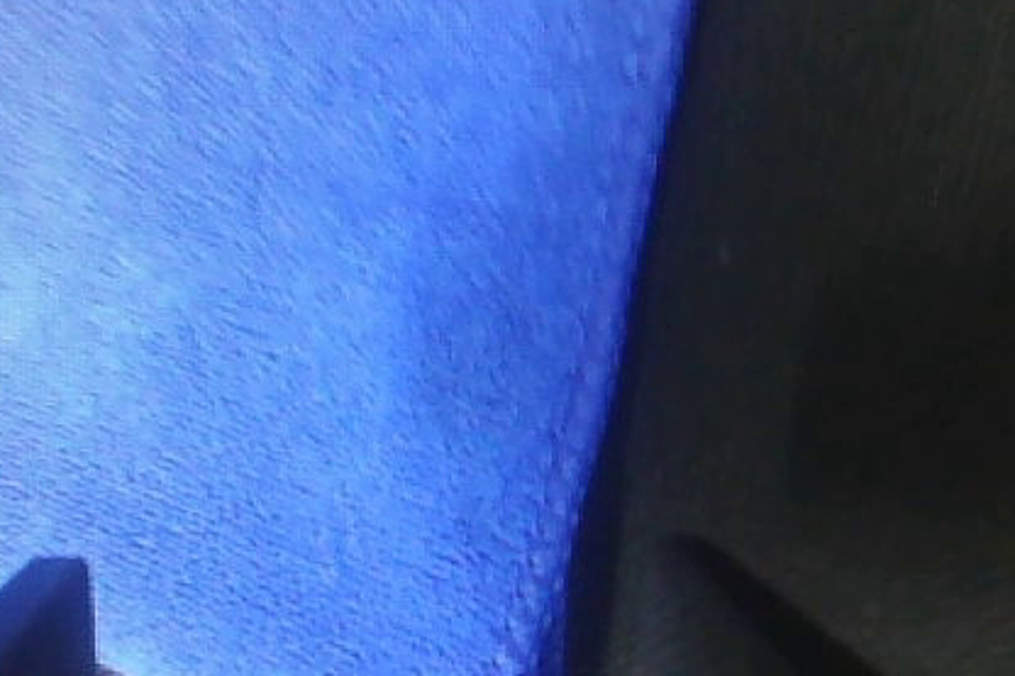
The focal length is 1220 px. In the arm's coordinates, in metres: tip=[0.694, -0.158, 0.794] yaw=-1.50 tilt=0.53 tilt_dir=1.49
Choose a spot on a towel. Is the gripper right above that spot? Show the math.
Towel: pixel (123, 174)
Going straight down, the gripper lands at: (513, 486)
Error right in the image ≈ -0.062 m
Error up in the image ≈ 0.034 m
Image right, in the arm's axes = (cos(yaw), sin(yaw)) = (cos(-1.50), sin(-1.50)) = (0.071, -0.997)
Image up, in the arm's axes = (-sin(yaw), cos(yaw)) = (0.997, 0.071)
Move = error right × image right + error up × image up = -0.062 × (0.071, -0.997) + 0.034 × (0.997, 0.071) = (0.029, 0.064) m
Goal = tip + move = (0.694, -0.158) + (0.029, 0.064) = (0.723, -0.094) m
Length of the move = √(0.029² + 0.064²) = 0.070 m
Lined up (within 0.02 m)? 0.070 ≥ 0.02, so no
